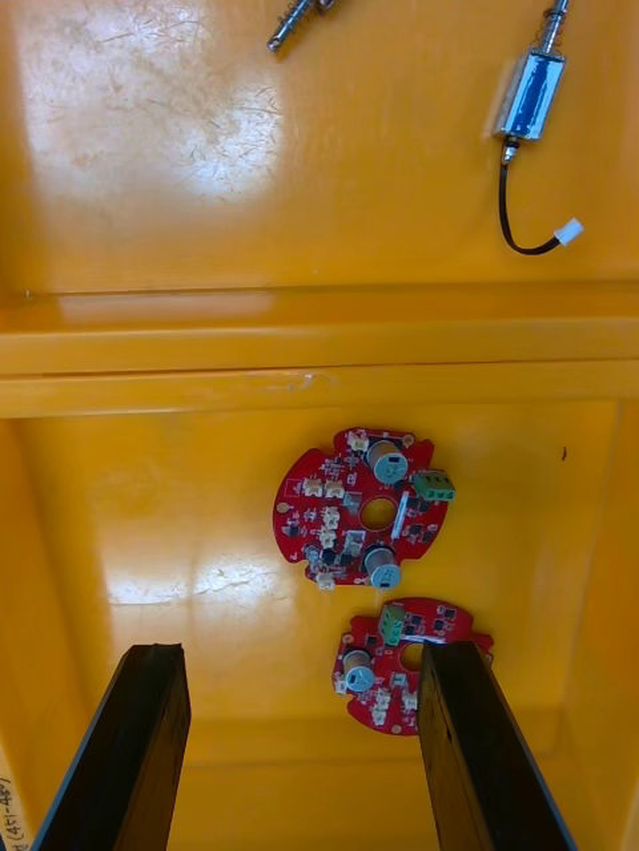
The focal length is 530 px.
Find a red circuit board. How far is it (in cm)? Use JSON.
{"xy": [392, 701], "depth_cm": 30.7}
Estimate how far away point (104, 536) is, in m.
0.282
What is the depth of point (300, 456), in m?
0.266
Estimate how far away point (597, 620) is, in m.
0.289
